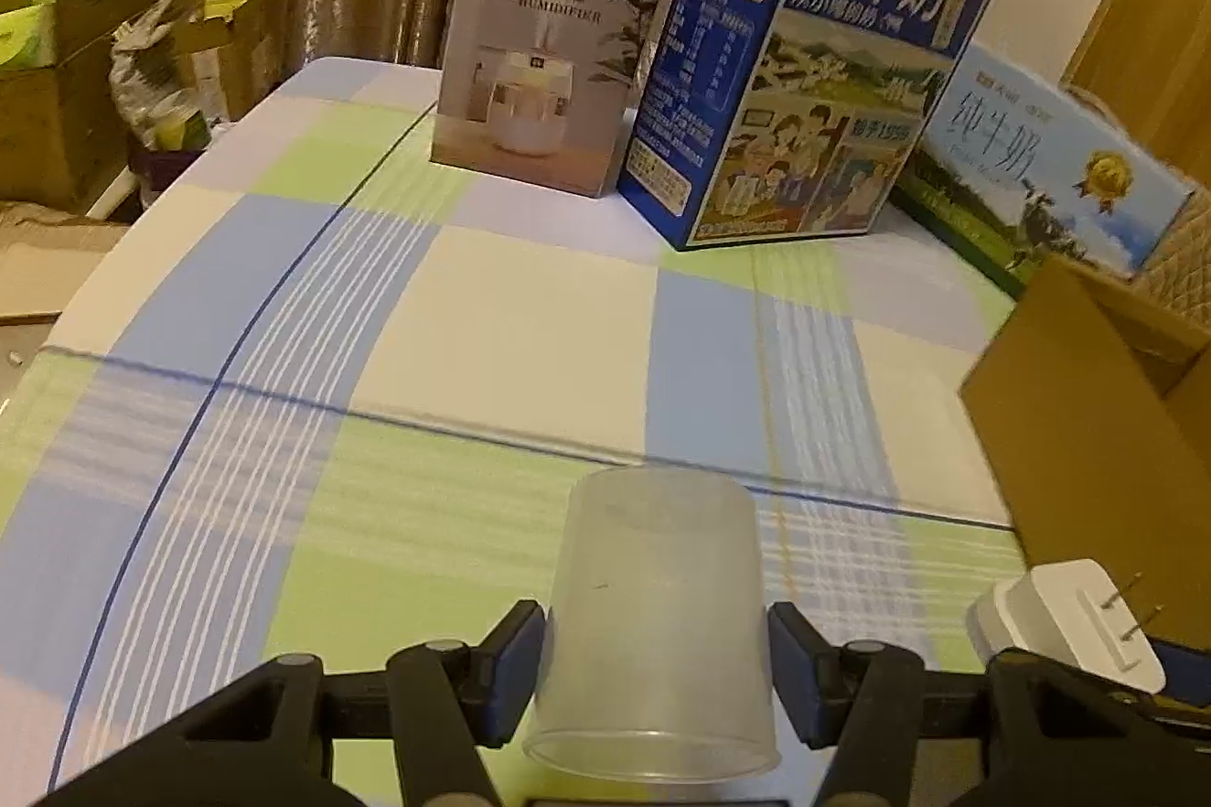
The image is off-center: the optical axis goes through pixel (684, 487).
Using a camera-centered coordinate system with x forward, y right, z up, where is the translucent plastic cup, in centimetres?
11.9, -0.1, -4.3
